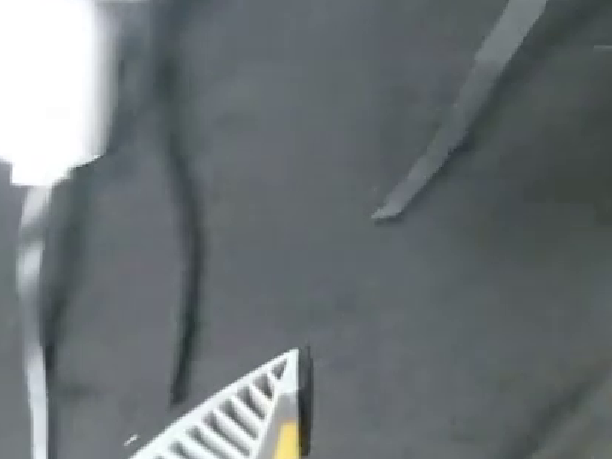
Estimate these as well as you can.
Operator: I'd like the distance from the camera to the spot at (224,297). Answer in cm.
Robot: 22cm
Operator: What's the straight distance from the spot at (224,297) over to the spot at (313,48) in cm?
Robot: 8cm
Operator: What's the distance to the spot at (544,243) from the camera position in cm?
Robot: 20cm
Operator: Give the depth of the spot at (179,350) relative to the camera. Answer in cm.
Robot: 22cm
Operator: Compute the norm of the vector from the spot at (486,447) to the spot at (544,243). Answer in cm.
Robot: 6cm
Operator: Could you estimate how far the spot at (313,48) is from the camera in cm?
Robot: 21cm
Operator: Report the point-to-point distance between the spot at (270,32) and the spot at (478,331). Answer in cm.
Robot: 11cm
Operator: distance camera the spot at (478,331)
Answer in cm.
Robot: 20cm
